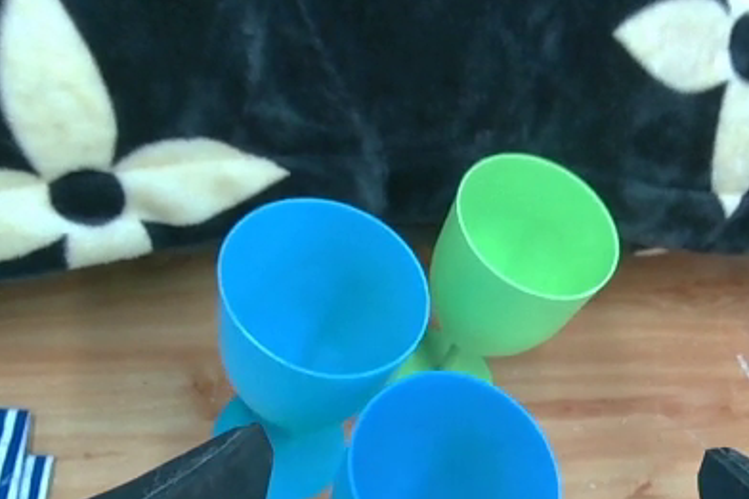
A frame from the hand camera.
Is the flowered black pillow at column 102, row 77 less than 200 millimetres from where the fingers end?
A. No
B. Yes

A.

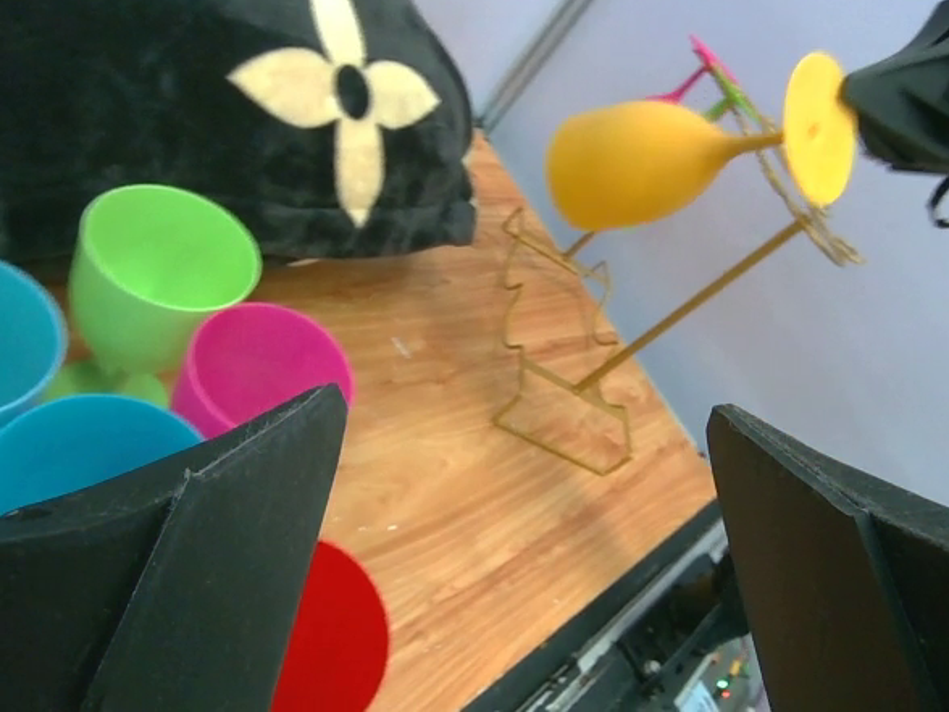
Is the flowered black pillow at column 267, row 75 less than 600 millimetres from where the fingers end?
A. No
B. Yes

B.

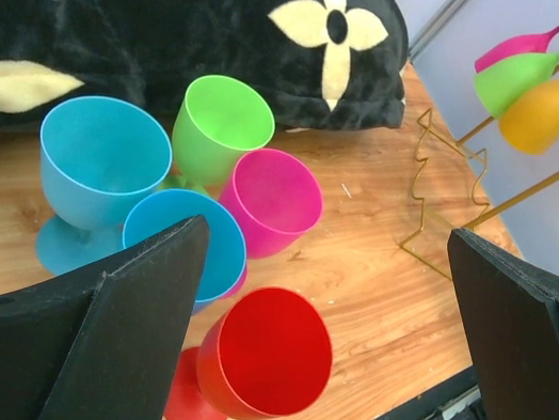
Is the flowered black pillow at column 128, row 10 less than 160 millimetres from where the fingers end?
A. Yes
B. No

B.

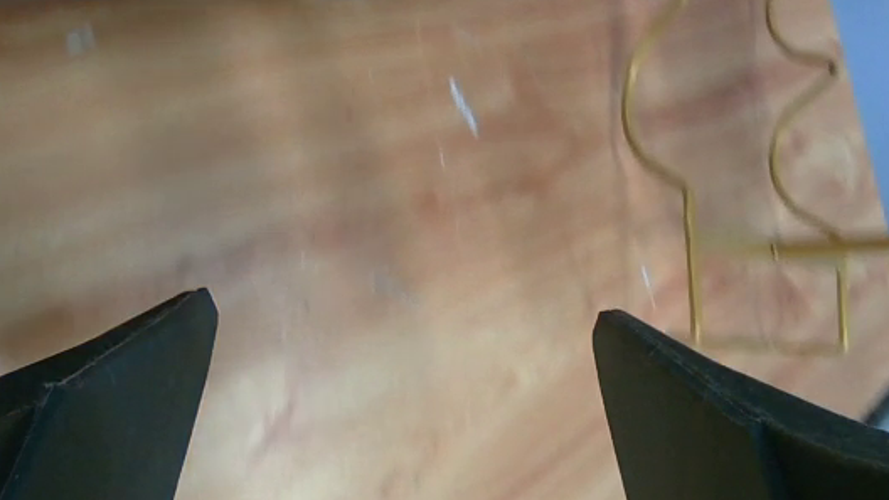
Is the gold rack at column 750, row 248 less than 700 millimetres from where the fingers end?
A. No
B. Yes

B.

